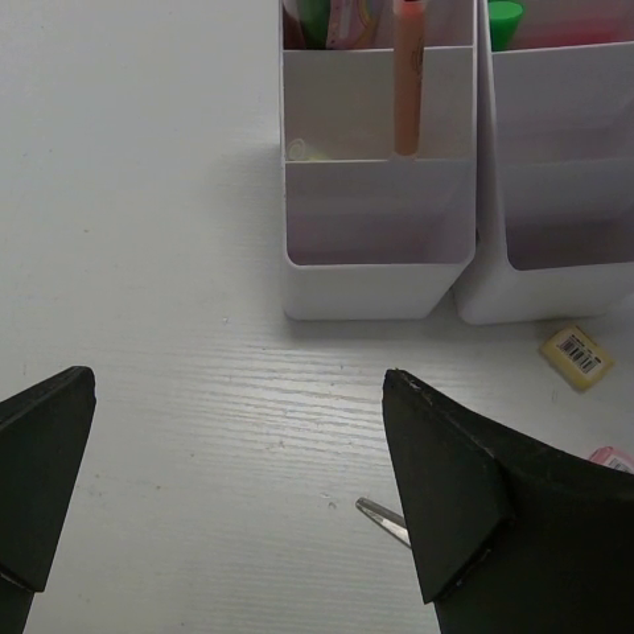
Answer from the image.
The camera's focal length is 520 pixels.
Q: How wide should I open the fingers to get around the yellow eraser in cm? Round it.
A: About 3cm across.
